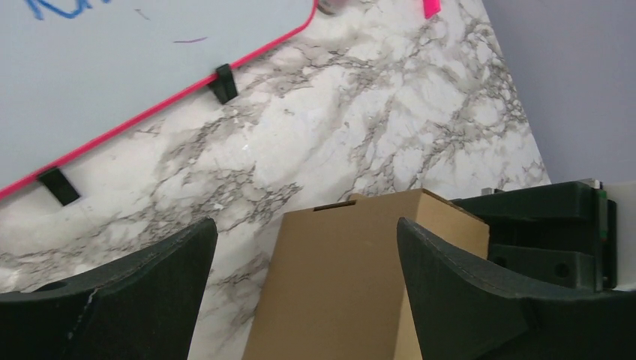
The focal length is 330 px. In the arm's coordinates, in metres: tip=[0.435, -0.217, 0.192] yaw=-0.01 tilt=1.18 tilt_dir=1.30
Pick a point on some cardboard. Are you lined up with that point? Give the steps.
Cardboard: at (334, 309)
Where the gripper would land if lowered vertically: (208, 242)
Gap right in the image ≈ 0.052 m
Gap up in the image ≈ -0.046 m
Image right, in the arm's axes = (cos(yaw), sin(yaw)) = (cos(-0.01), sin(-0.01)) = (1.000, -0.010)
Image up, in the arm's axes = (-sin(yaw), cos(yaw)) = (0.010, 1.000)
Move = gap right × image right + gap up × image up = 0.052 × (1.000, -0.010) + (-0.046) × (0.010, 1.000) = (0.052, -0.047) m
New position = tip + move = (0.435, -0.217) + (0.052, -0.047) = (0.487, -0.264) m
Length of the move = √(0.052² + (-0.047)²) = 0.070 m
Lined up (within 0.02 m)? 0.070 ≥ 0.02, so no
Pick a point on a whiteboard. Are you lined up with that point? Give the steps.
Whiteboard: at (104, 58)
Where the gripper would land if lowered vertically: (208, 242)
Gap right in the image ≈ -0.092 m
Gap up in the image ≈ 0.112 m
Image right, in the arm's axes = (cos(yaw), sin(yaw)) = (cos(-0.01), sin(-0.01)) = (1.000, -0.010)
Image up, in the arm's axes = (-sin(yaw), cos(yaw)) = (0.010, 1.000)
Move = gap right × image right + gap up × image up = -0.092 × (1.000, -0.010) + 0.112 × (0.010, 1.000) = (-0.091, 0.113) m
New position = tip + move = (0.435, -0.217) + (-0.091, 0.113) = (0.344, -0.104) m
Length of the move = √((-0.091)² + 0.113²) = 0.145 m
Lined up (within 0.02 m)? 0.145 ≥ 0.02, so no
